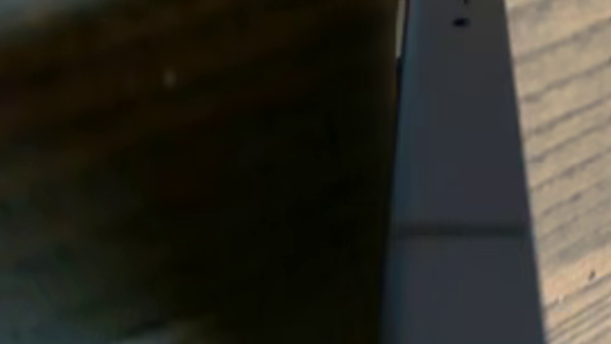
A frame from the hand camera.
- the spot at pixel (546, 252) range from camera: 5.2 inches
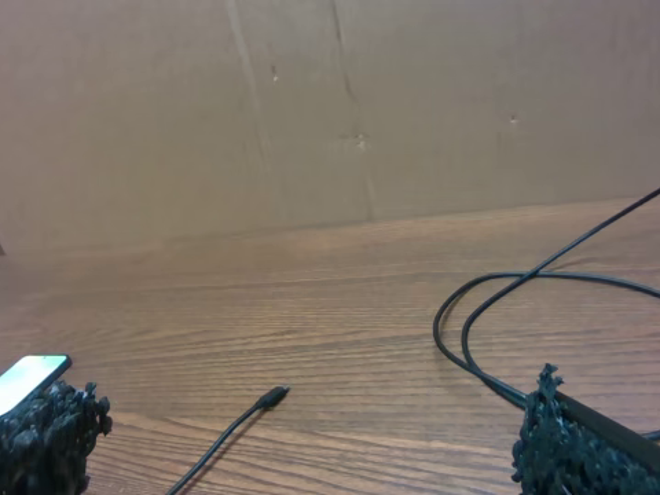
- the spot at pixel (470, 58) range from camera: 20.8 inches
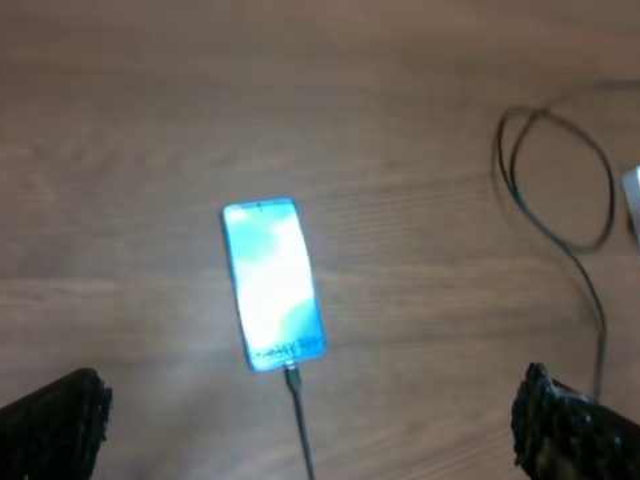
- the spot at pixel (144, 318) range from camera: 15.0 inches
